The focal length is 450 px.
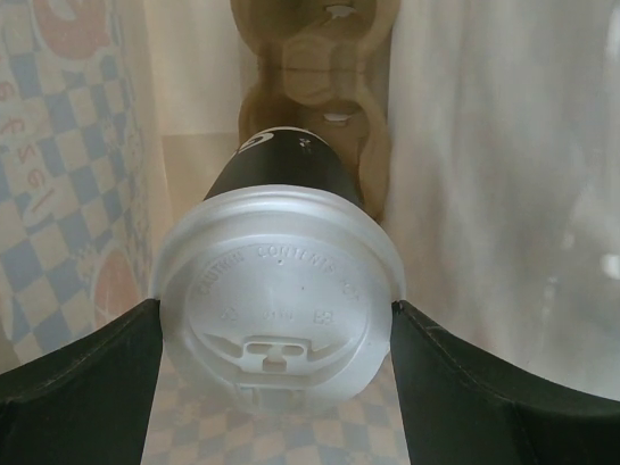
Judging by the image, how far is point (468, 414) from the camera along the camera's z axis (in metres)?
0.080

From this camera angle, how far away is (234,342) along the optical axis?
14.0cm

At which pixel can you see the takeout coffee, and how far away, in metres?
[278, 275], 0.128 metres

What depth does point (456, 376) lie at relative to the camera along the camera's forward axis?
8.6 centimetres

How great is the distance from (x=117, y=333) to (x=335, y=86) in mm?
159

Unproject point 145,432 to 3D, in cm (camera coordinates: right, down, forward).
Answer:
(-4.6, 5.6, 12.0)

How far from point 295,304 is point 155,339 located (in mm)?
43

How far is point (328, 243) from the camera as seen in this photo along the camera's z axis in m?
0.124

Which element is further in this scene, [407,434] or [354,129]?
[354,129]

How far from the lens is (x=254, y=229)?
124 mm

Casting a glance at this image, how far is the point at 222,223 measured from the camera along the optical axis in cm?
12.7

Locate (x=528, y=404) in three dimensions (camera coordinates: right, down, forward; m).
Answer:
(0.031, 0.025, 0.063)

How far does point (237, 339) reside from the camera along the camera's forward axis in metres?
0.139

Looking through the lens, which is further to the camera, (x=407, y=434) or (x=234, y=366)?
(x=234, y=366)

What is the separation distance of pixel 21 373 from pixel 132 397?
33 millimetres

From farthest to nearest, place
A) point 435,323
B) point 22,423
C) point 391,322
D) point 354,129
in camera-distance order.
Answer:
point 354,129
point 391,322
point 435,323
point 22,423

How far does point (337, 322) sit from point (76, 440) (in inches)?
3.03

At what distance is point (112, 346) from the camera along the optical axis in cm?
10.0
